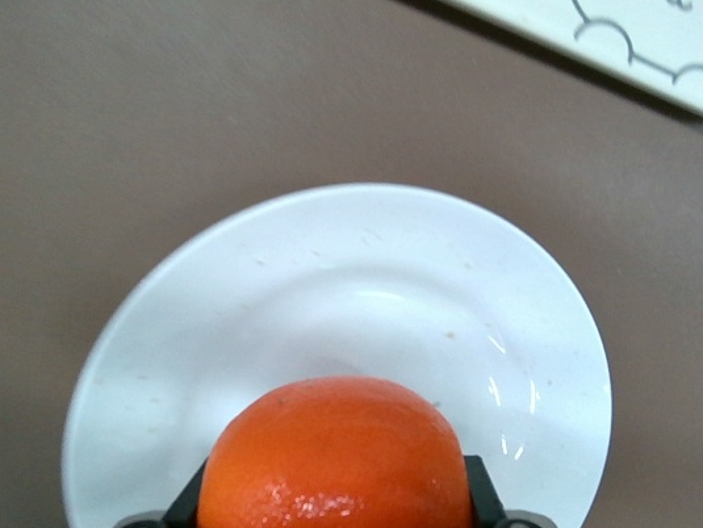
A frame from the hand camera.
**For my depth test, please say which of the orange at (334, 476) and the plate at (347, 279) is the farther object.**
The plate sits farther back.

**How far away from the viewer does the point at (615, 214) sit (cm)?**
The depth is 23.7 cm.

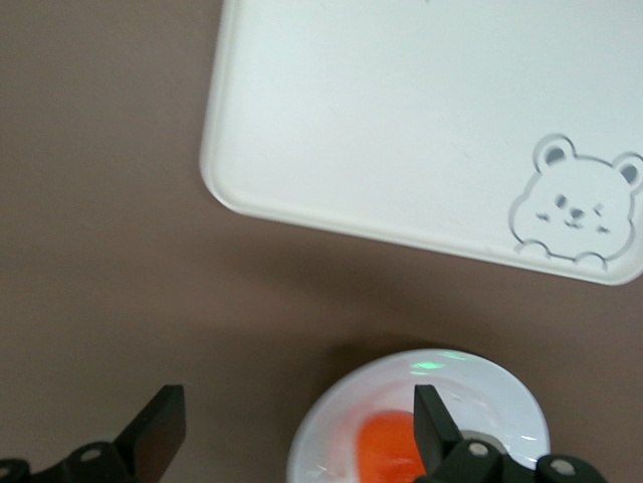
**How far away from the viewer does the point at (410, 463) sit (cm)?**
The depth is 30.9 cm.

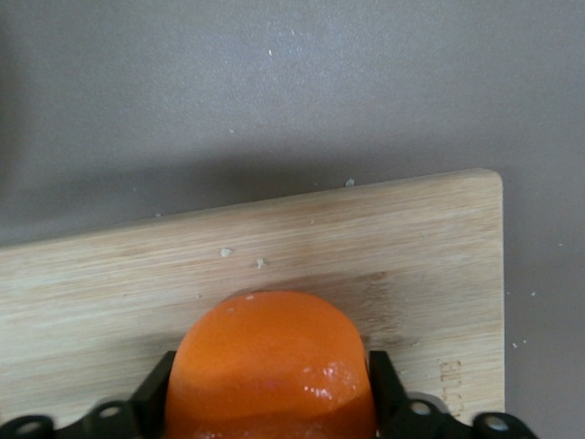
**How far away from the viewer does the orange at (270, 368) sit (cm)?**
The depth is 11.5 cm.

